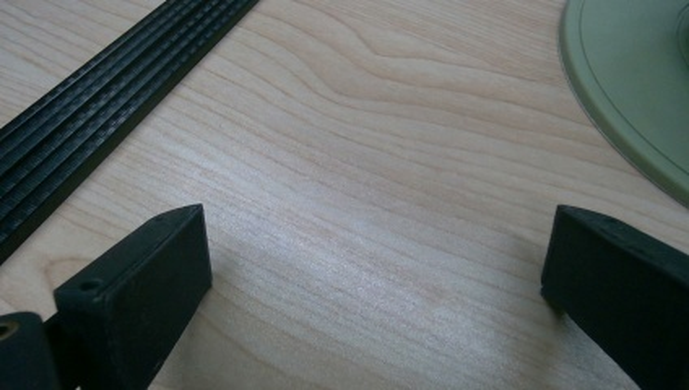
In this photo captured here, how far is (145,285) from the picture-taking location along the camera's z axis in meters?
0.061

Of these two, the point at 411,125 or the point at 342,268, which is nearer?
the point at 342,268

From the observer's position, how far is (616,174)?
110 millimetres

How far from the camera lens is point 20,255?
10.0 centimetres

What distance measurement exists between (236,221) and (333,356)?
4.7 centimetres

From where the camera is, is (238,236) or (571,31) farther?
(571,31)

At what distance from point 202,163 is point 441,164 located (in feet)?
0.252

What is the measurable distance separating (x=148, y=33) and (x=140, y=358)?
12.7 centimetres

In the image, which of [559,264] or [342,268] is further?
[342,268]

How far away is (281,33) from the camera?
0.465 ft

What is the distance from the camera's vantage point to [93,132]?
0.115m

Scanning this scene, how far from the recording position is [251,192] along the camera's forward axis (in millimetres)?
109

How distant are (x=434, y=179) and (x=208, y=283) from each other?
0.072 metres

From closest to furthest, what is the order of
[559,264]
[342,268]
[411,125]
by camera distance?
[559,264] → [342,268] → [411,125]

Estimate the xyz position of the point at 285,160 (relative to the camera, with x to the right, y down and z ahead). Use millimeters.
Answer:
(-19, -11, 114)

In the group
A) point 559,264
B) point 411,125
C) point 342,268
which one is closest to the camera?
point 559,264

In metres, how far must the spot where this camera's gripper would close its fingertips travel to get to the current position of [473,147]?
0.041

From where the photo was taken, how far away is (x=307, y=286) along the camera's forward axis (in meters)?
0.096

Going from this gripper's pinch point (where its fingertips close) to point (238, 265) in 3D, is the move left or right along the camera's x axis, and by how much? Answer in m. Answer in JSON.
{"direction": "left", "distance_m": 0.038}

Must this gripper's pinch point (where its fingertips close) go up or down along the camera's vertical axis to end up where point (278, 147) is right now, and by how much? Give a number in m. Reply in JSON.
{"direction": "up", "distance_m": 0.022}

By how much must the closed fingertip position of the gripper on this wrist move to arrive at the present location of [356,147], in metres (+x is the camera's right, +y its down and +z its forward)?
(-0.005, -0.022, 0.004)

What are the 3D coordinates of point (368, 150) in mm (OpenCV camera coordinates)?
(8, -14, 115)

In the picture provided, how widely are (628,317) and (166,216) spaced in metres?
0.092

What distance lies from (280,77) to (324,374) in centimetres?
10.0

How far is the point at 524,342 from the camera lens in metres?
0.088

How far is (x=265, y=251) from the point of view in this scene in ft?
0.329

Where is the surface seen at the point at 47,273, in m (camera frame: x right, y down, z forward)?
(-0.083, 0.022, 0.098)
